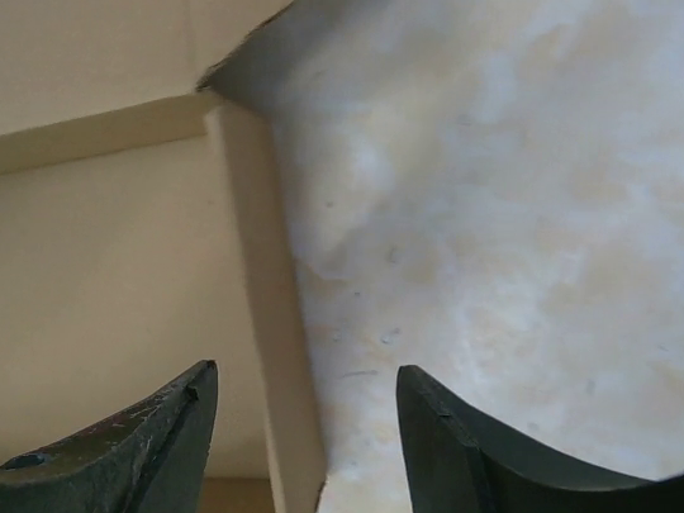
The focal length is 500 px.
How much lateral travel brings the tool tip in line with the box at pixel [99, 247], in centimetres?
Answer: 10.5 centimetres to the left.
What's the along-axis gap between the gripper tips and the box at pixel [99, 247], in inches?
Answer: 4.1 inches.
